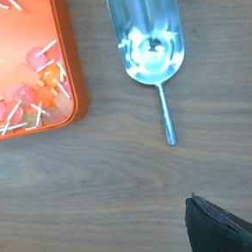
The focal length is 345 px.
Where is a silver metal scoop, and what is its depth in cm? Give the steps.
Position in the image: (145, 16)
Endpoints: (120, 52), (183, 38)
Apparent size = sqrt((183 - 120)^2 + (52 - 38)^2) = 65 px
Actual size: about 5.8 cm
Distance = focal length * actual size / apparent size = 345 * 5.8 / 65 = 30.8 cm
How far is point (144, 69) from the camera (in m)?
0.323
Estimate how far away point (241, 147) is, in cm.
34.7
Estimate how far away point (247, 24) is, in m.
0.327
